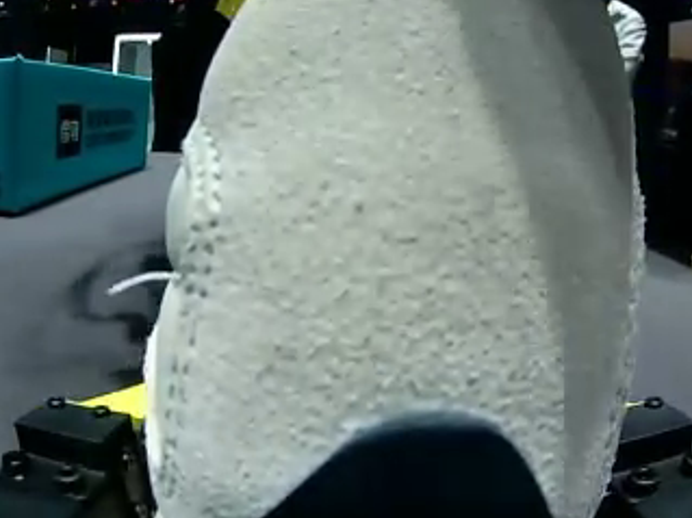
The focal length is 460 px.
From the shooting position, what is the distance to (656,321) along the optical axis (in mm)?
236

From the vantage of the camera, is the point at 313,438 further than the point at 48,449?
No

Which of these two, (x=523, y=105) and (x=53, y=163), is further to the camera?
(x=53, y=163)

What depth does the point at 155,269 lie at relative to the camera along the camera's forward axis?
0.27m

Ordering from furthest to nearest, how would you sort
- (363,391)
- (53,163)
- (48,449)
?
(53,163)
(48,449)
(363,391)

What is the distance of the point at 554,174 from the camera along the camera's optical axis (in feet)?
0.14

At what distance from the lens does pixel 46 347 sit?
16.6cm

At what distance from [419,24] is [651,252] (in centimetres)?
47.3

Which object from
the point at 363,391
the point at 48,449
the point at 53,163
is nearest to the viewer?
the point at 363,391

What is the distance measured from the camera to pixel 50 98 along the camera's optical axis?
366 millimetres

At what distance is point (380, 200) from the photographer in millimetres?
43

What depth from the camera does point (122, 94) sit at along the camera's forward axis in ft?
1.77

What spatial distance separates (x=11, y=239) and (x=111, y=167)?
0.28m

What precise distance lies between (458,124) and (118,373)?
16.4 centimetres

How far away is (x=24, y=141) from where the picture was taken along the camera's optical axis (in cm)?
33.5

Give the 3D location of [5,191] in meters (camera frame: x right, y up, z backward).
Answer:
(-0.309, 0.052, -0.329)

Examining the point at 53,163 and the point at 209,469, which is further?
the point at 53,163

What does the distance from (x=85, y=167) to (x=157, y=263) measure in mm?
281

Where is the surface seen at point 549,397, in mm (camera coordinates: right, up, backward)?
(21, -15, -43)

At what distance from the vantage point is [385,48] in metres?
0.04

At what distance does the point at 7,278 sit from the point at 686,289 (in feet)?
1.57

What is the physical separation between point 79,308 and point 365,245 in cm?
21.4

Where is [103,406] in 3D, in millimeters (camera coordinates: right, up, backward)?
(-47, -29, -77)
